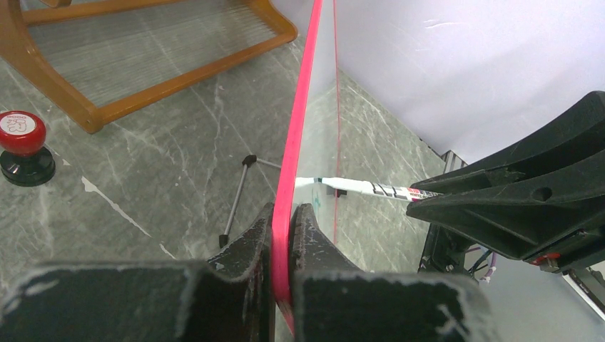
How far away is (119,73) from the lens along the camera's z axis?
42.8 centimetres

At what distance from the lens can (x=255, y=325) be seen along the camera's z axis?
0.063 meters

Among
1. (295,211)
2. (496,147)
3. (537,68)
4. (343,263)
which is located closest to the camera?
(343,263)

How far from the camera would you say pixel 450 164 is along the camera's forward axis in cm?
76.0

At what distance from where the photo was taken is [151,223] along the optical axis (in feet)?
1.119

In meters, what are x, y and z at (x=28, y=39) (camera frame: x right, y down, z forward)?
(-0.293, -0.143, 0.326)

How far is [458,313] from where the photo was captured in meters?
0.032

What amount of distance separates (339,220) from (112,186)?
31.0 cm

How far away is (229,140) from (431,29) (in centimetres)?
52.5

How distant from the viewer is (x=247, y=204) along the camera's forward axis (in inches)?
16.37

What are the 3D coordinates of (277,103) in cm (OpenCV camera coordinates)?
(-4.5, -12.7, 56.1)

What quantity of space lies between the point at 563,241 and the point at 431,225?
427mm

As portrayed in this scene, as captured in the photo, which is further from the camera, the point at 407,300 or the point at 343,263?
the point at 343,263

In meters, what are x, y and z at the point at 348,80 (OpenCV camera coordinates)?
(0.113, -0.222, 0.739)

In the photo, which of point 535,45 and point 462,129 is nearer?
point 535,45

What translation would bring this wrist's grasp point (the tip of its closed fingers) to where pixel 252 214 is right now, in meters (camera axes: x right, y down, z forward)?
(-0.060, 0.038, 0.261)

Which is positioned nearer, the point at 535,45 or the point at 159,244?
the point at 159,244

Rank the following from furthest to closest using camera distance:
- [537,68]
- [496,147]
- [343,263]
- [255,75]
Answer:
[496,147] → [537,68] → [255,75] → [343,263]

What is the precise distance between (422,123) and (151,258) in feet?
2.327

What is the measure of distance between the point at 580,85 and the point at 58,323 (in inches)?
33.25

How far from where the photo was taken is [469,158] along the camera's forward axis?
796 millimetres

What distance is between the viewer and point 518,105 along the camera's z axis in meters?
0.678

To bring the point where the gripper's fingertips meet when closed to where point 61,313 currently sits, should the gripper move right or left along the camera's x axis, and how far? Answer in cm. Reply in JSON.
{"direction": "left", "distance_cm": 1.9}

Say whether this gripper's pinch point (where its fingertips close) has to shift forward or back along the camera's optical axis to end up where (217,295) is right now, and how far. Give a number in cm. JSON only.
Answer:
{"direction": "back", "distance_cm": 10.7}

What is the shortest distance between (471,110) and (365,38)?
1.004ft

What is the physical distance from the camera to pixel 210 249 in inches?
14.09

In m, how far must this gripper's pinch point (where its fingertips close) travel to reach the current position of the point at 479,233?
0.142
